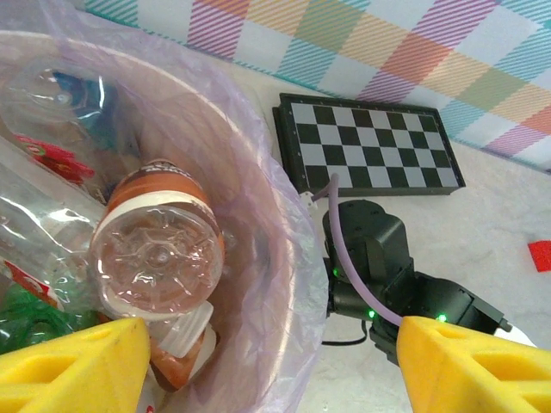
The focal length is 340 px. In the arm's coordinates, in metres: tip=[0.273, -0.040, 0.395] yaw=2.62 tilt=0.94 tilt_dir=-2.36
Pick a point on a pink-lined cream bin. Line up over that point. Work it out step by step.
Pink-lined cream bin: pixel (288, 259)
Going straight down, the gripper lands at: (167, 359)
Error right in the picture ≈ 0.035 m
Error up in the picture ≈ 0.044 m
Picture right, in the arm's axes = (cos(yaw), sin(yaw)) = (cos(2.62), sin(2.62)) = (-0.867, 0.498)
Picture up, in the arm's axes = (-sin(yaw), cos(yaw)) = (-0.498, -0.867)
Move = error right · picture right + error up · picture up = 0.035 · (-0.867, 0.498) + 0.044 · (-0.498, -0.867) = (-0.052, -0.021) m
Target = tip + move = (0.273, -0.040) + (-0.052, -0.021) = (0.221, -0.061) m
Length of the move = √((-0.052)² + (-0.021)²) = 0.056 m
Lined up already (within 0.02 m)? 0.056 ≥ 0.02, so no
